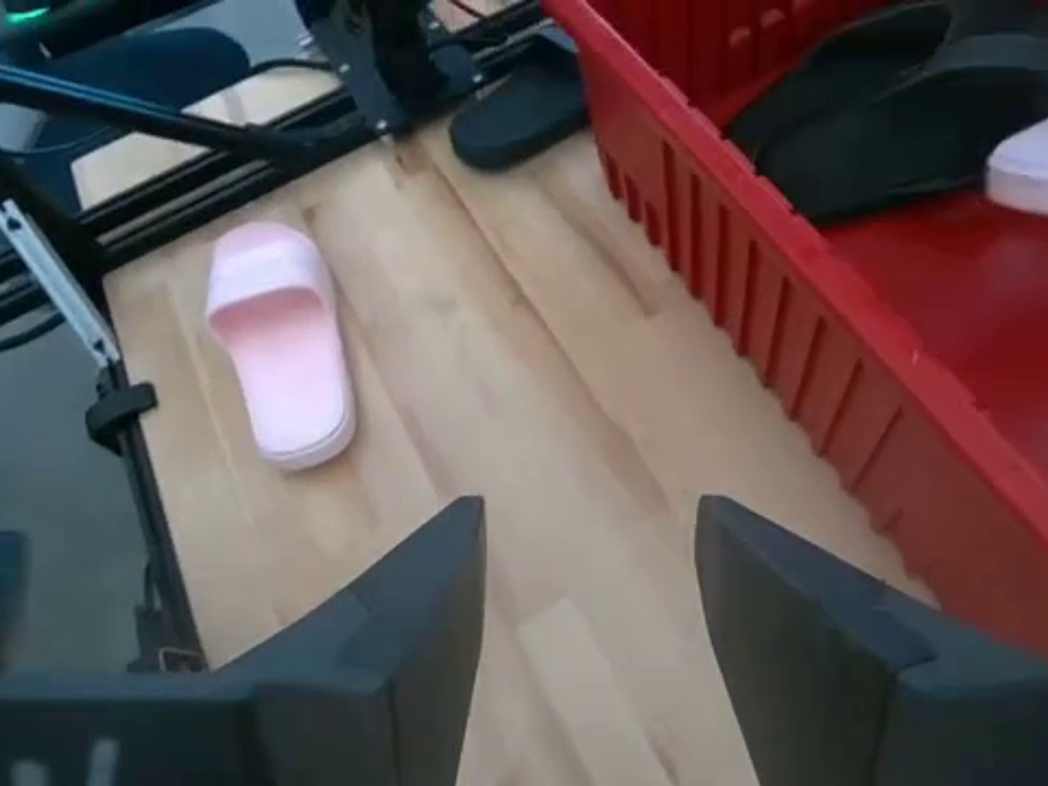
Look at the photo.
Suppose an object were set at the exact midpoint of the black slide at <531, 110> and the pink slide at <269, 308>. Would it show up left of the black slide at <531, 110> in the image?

yes

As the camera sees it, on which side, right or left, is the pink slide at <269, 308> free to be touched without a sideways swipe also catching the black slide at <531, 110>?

left

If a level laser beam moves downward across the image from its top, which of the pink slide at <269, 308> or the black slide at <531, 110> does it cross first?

the black slide

